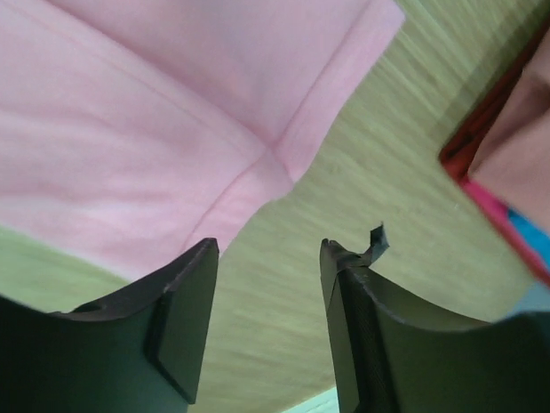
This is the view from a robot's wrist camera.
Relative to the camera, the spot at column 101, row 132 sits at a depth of 17.7 cm.
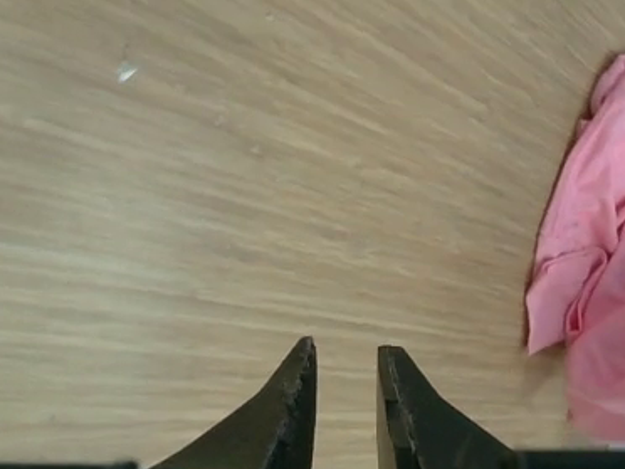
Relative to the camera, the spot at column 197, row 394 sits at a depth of 33.3 cm.
